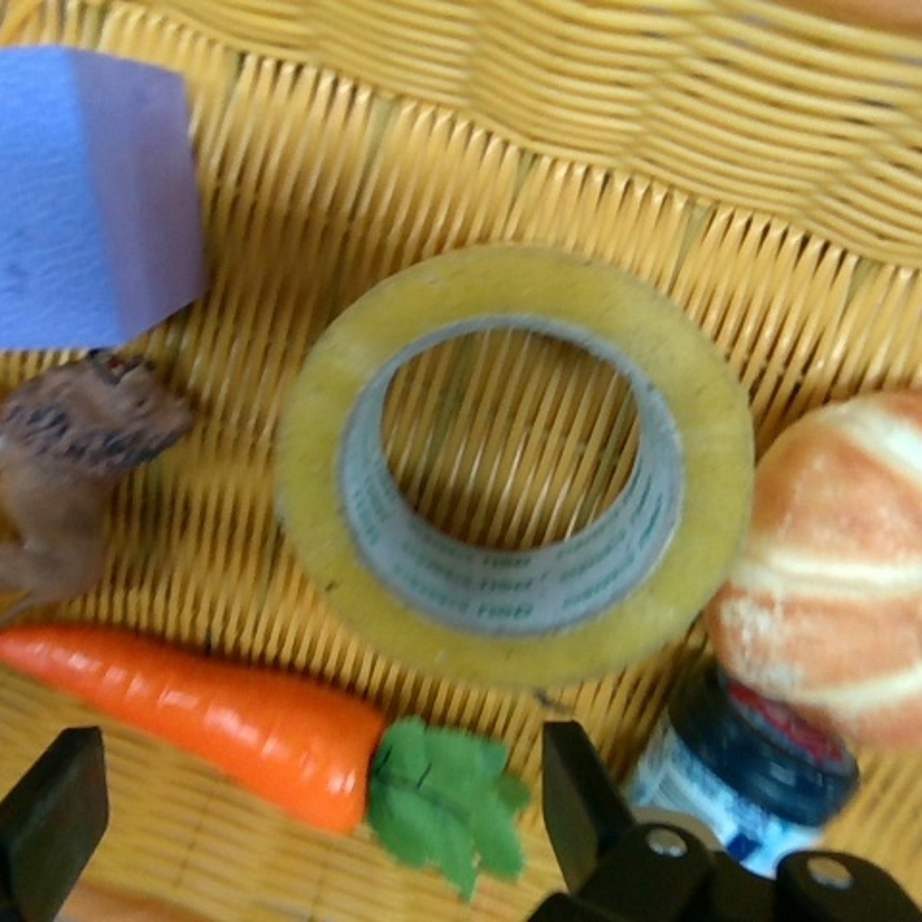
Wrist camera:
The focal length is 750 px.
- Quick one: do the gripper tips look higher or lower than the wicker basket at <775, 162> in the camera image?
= Lower
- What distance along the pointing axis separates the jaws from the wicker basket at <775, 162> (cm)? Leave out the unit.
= 2.3
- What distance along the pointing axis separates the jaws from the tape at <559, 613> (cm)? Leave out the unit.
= 3.2
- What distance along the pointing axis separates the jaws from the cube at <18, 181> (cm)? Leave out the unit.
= 0.9
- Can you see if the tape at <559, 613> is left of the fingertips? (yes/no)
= No
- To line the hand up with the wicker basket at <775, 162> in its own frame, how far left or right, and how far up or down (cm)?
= 10.4 to the right, 12.9 up
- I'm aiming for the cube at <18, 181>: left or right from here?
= left
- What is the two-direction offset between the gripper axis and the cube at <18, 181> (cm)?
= 6.6 to the left, 12.0 up
